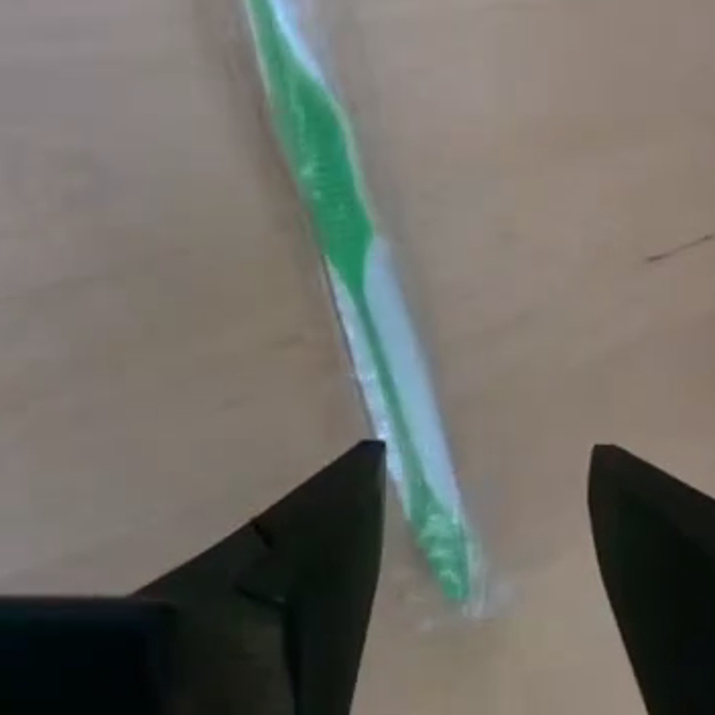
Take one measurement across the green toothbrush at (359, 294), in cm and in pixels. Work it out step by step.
True size ≈ 1.3 cm
Edge pixels: (337, 302), (397, 282)
Size in the image = √((397 − 337)² + (302 − 282)²) = 63 px
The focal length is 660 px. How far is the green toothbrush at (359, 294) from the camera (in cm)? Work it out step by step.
Depth = focal length × true size / size in the image = 660 × 1.3 / 63 = 13.6 cm
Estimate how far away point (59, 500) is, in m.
0.12
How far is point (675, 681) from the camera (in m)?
0.08
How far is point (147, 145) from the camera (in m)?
0.11
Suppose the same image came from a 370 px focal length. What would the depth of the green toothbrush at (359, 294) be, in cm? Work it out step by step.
Depth = focal length × true size / size in the image = 370 × 1.3 / 63 = 7.6 cm
